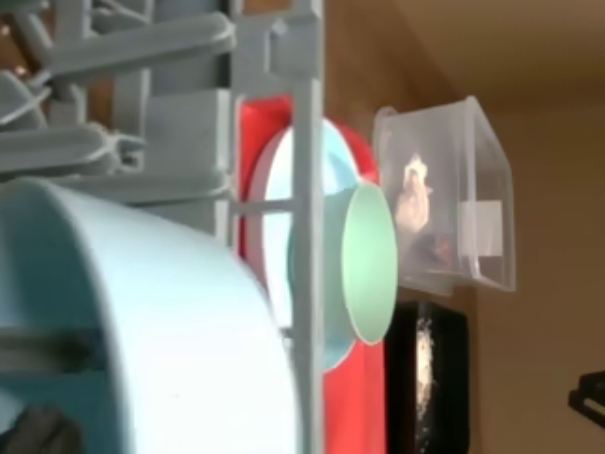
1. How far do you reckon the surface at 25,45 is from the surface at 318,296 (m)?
Best guess: 0.146 metres.
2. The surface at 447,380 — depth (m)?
0.762 metres or so.
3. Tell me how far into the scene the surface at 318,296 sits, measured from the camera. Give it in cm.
Approximately 24.2 centimetres.
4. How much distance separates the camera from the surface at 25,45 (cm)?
The camera is 24.1 centimetres from the surface at 25,45.
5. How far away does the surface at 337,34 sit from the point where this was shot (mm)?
Around 547 millimetres.
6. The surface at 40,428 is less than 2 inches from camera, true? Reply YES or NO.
NO
